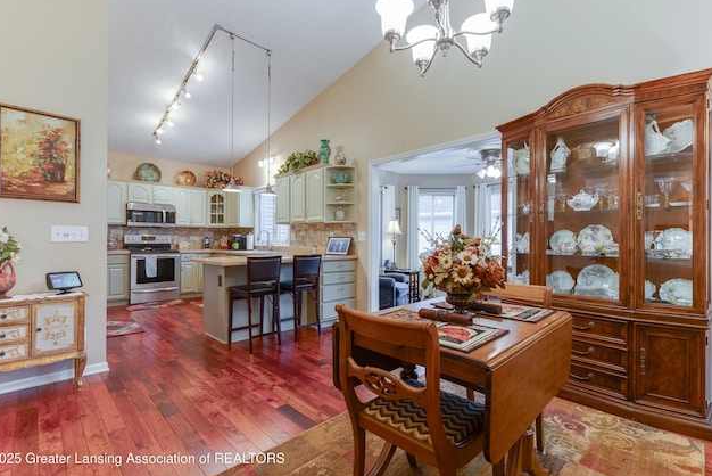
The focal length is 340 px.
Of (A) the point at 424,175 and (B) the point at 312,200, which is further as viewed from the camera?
(A) the point at 424,175

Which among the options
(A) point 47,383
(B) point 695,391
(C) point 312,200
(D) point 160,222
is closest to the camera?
(B) point 695,391

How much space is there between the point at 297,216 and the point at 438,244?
3.52 m

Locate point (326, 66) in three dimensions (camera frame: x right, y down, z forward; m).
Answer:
(-0.38, -2.25, 4.43)

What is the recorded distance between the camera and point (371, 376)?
4.11ft

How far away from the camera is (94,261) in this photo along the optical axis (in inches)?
106

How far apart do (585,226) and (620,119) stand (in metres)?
0.74

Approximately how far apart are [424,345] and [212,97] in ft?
16.2

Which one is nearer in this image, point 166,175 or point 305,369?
point 305,369

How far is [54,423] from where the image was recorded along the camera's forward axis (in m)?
2.01

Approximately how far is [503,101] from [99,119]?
134 inches

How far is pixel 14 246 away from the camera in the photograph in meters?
2.23

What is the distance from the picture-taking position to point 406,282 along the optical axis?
5.51 metres

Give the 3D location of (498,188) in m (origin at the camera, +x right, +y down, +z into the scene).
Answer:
(2.62, -0.91, 6.22)

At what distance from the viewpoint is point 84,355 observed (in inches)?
96.5

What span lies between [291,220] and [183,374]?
2693 millimetres

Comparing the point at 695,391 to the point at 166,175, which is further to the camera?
the point at 166,175

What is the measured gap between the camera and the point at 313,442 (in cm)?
186

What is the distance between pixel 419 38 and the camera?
216 cm

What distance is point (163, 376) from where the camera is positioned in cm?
269

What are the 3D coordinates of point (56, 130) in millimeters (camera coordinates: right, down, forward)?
(-2234, -801, 2499)

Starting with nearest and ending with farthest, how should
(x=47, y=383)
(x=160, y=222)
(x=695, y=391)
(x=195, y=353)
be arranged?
(x=695, y=391)
(x=47, y=383)
(x=195, y=353)
(x=160, y=222)

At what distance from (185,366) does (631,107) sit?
3.80 metres
